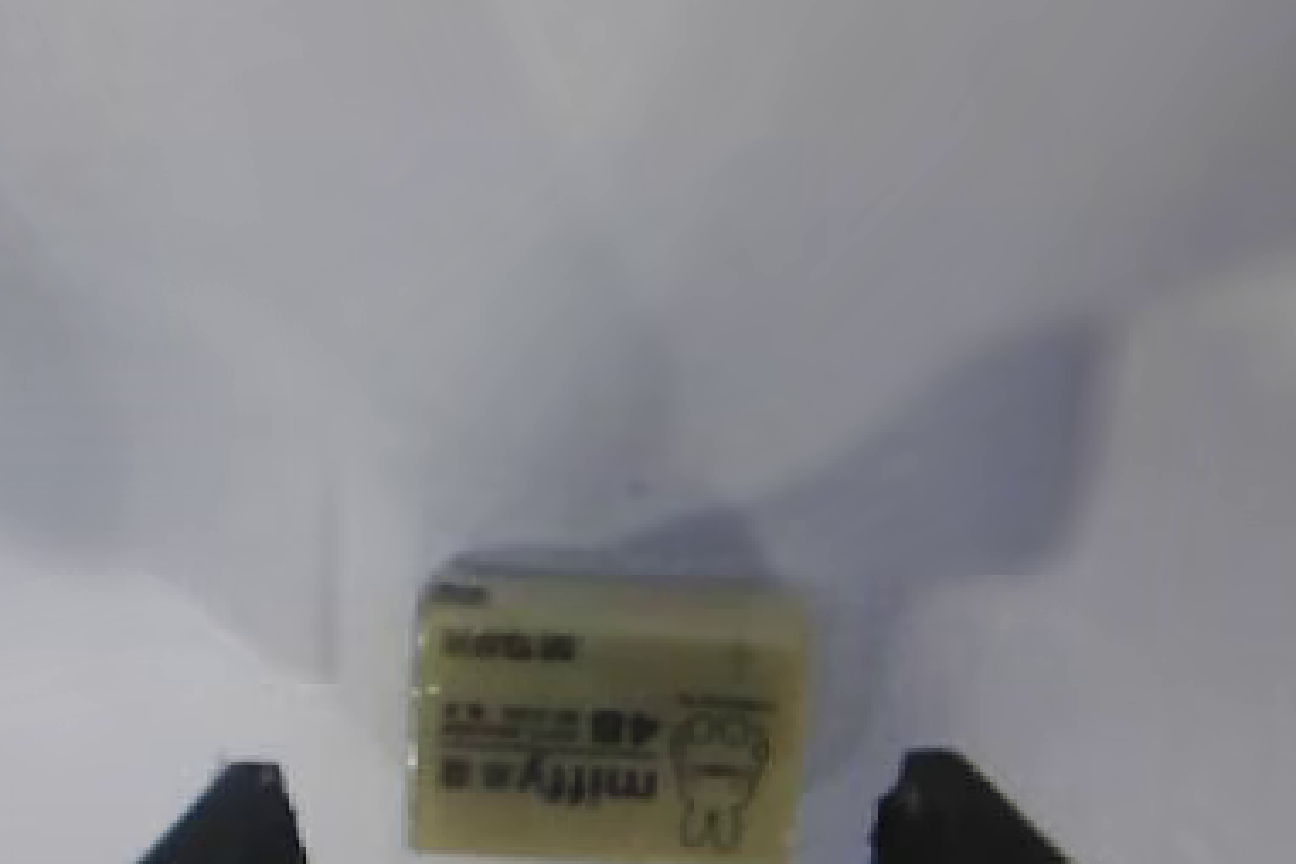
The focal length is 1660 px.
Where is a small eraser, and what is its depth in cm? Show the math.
Pixel: (596, 716)
Edge pixels: (412, 708), (799, 730)
Apparent size = sqrt((799 - 412)**2 + (730 - 708)**2) = 388 px
Physical size ~ 3.1 cm
Distance = focal length * physical size / apparent size = 1660 * 3.1 / 388 = 13.3 cm
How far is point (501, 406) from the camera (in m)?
0.14
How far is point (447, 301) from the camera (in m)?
0.14
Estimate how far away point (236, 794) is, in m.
0.11
